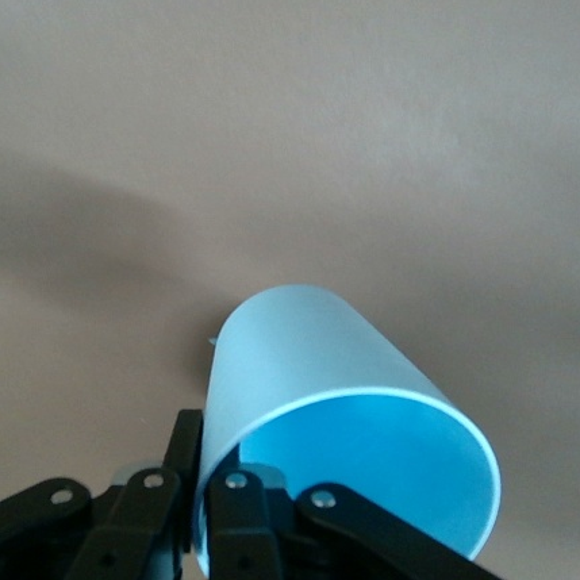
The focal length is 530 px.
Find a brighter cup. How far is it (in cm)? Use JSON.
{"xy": [315, 395], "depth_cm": 11.4}
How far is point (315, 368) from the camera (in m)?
0.13
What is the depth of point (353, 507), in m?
0.11
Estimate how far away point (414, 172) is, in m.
0.34
